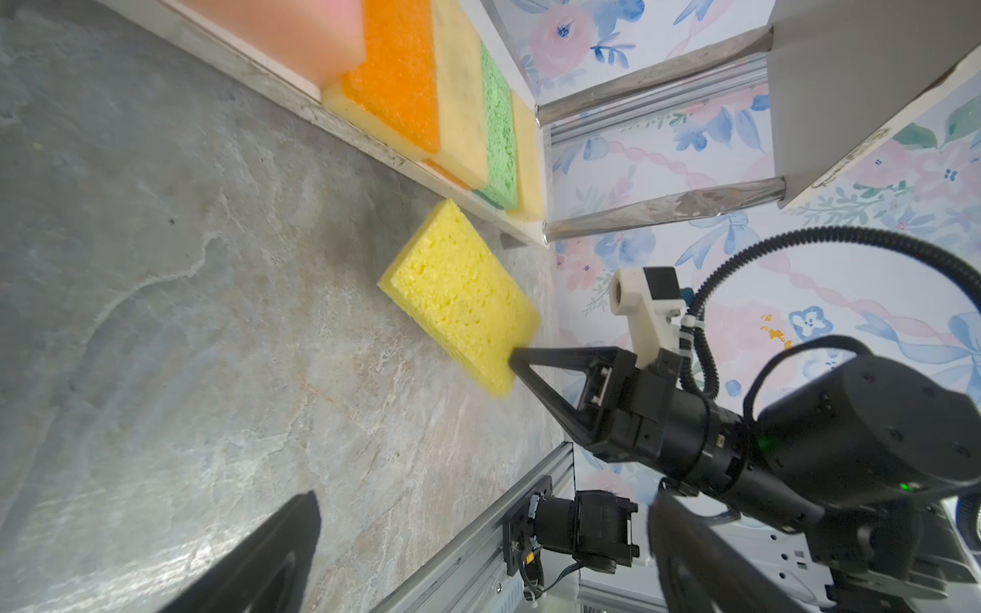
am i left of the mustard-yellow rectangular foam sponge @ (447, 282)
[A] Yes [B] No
[B]
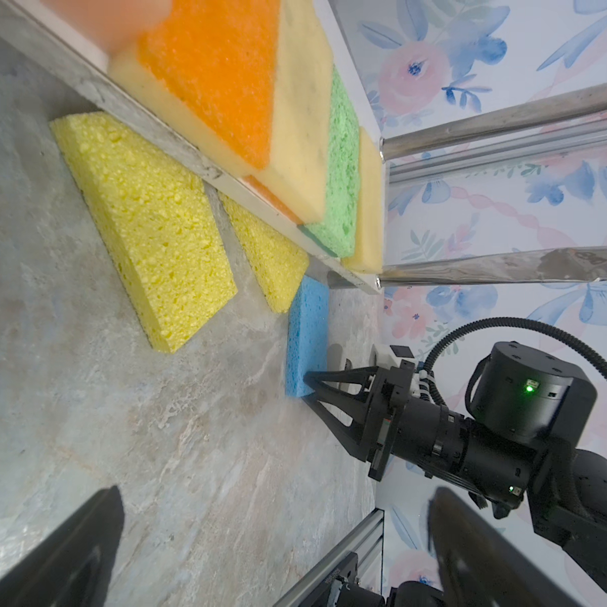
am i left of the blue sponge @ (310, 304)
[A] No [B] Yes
[B]
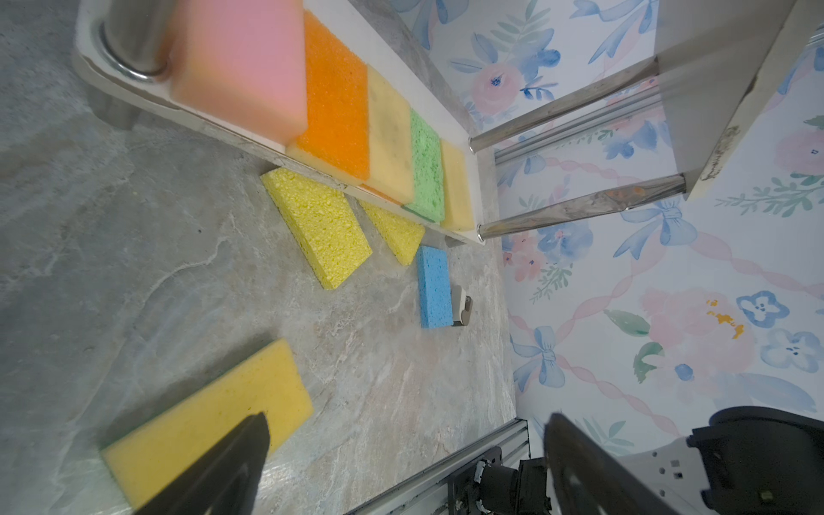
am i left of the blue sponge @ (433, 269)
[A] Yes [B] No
[A]
